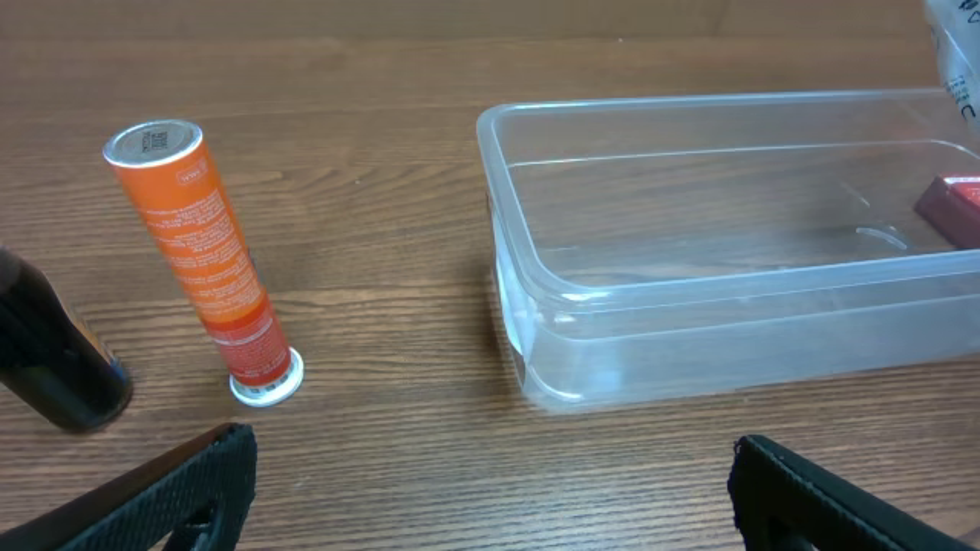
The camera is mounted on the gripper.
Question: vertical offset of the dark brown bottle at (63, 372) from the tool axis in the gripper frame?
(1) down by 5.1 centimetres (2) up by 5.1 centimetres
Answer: 1

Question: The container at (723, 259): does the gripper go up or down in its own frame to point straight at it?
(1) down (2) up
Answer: 1

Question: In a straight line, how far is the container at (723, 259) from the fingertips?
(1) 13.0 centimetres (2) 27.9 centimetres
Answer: 2

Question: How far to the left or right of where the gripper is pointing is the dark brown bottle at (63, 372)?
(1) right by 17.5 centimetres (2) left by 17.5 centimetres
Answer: 2

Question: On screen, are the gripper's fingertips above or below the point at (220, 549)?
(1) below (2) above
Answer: 2

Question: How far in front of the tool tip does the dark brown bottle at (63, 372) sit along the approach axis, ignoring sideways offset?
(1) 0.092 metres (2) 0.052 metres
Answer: 1

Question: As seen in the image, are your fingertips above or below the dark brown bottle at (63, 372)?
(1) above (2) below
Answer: 2

